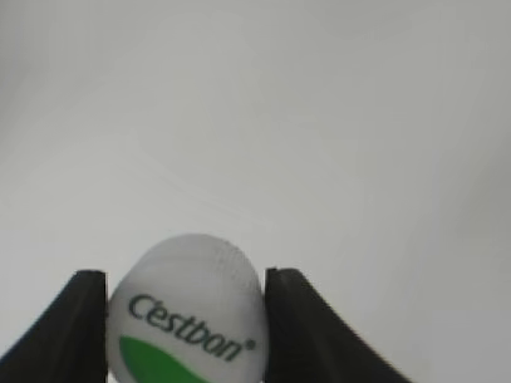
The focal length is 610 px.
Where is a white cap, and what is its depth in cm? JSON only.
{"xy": [187, 343], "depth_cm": 10.5}
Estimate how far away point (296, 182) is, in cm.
26.6
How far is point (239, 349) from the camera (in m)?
0.103
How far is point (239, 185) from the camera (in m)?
0.268
